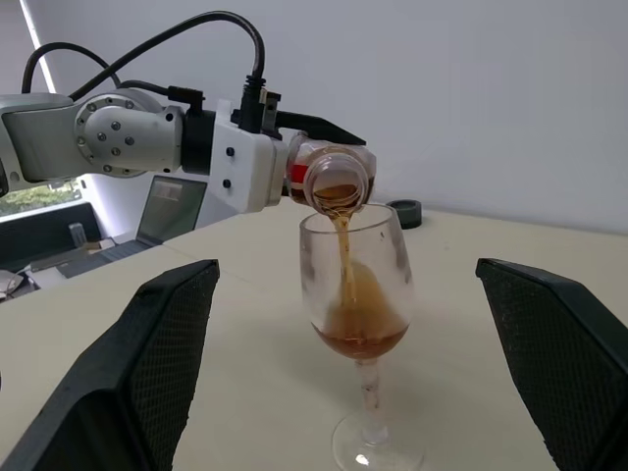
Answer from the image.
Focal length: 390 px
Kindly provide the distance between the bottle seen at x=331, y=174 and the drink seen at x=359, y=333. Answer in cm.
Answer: About 9.8 cm apart.
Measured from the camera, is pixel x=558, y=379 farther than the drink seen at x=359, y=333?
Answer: no
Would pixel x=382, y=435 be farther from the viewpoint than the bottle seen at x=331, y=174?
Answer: yes
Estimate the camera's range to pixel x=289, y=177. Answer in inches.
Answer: About 9.7 in.
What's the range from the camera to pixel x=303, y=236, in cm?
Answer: About 23.3 cm.
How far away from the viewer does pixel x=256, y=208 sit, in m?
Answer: It's roughly 0.240 m from the lens.
